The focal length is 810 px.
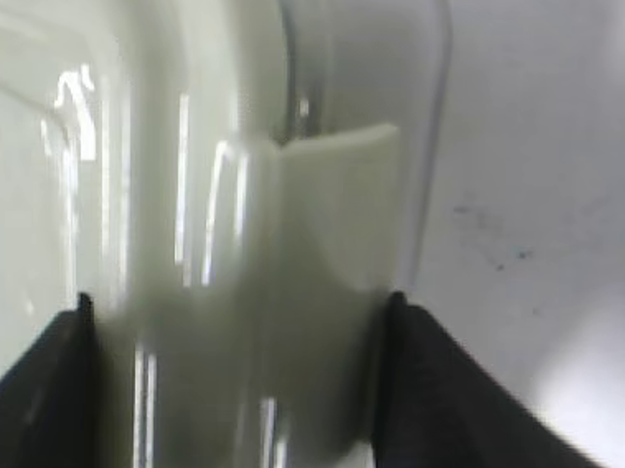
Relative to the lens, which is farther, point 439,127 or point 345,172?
point 439,127

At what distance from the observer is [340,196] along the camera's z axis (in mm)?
95

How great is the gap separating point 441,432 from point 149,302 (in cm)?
3.9

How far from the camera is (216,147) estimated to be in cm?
9.3

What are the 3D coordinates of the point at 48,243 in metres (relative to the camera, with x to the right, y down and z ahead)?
(-0.042, 0.002, 0.126)

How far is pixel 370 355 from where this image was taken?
109 mm

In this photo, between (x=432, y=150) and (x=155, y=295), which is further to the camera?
(x=432, y=150)

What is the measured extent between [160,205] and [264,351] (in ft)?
0.072

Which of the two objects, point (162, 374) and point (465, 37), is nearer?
point (162, 374)

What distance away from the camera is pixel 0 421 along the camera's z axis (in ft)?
0.277

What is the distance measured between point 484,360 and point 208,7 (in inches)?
3.41

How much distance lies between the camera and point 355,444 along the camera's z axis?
0.114 meters

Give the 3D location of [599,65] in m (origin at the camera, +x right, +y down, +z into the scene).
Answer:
(0.042, -0.025, 0.122)

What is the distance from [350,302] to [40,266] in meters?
0.057

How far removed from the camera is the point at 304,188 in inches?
3.62

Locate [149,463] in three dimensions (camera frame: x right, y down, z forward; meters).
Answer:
(-0.022, 0.031, 0.111)

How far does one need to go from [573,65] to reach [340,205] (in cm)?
5.1

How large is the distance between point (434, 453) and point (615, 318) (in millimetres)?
51

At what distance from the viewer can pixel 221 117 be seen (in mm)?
92

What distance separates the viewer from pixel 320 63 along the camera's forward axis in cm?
9.1

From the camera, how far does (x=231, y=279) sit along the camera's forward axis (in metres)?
0.096
